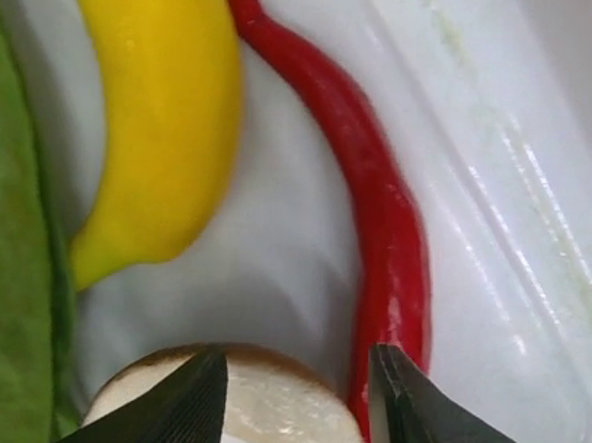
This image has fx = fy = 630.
the spot at column 364, row 34 camera depth (cm)	17.9
the spot at column 285, row 61 distance from lens (cm)	17.5
the spot at column 35, row 253 vs the spot at column 536, row 414 nearer	spot at column 35, row 253
the spot at column 591, row 74 depth (from camera) (cm)	18.1
